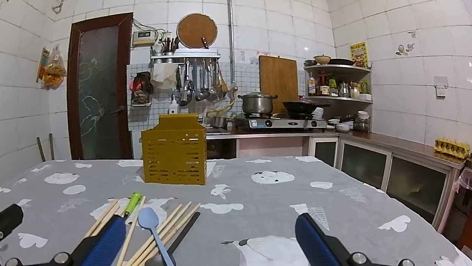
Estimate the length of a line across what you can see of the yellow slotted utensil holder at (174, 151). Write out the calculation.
Physical span: about 15.7 cm
Edge pixels: (141, 149), (206, 149)
Apparent span = 206 - 141 = 65 px
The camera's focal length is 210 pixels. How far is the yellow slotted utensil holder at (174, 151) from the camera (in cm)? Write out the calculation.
Depth = focal length * physical span / apparent span = 210 * 15.7 / 65 = 50.7 cm
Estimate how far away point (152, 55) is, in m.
1.57
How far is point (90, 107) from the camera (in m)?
1.63
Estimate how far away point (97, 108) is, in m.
1.65
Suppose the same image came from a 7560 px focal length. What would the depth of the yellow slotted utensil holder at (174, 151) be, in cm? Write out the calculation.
Depth = focal length * physical span / apparent span = 7560 * 15.7 / 65 = 1826.0 cm
